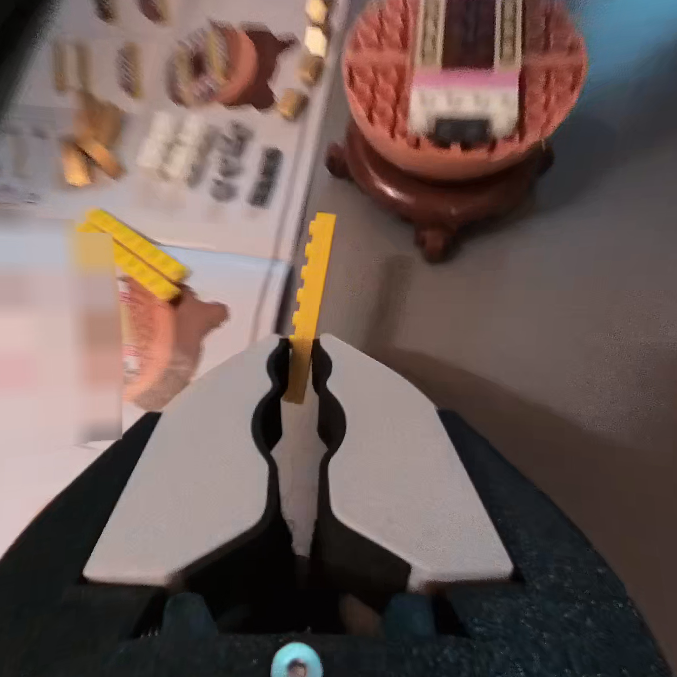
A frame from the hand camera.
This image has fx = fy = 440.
Measured from the camera, the spot at pixel 310,5 is 24.6 centimetres away.
The actual distance between the table at 536,328 and the instruction booklet at 244,36 is close to 21.6 centimetres.
From the look of it, the table at 536,328 is 18.5 centimetres from the camera.
From where the picture was taken, the instruction booklet at 244,36 is about 24.6 centimetres away.
The camera's distance to the spot at pixel 387,7 is greater than its distance to the spot at pixel 274,632 by 2.5 centimetres.
The distance separating the spot at pixel 310,5 and the spot at pixel 563,298 is roughly 20.1 centimetres.
The depth at the spot at pixel 153,616 is 5.5 centimetres.
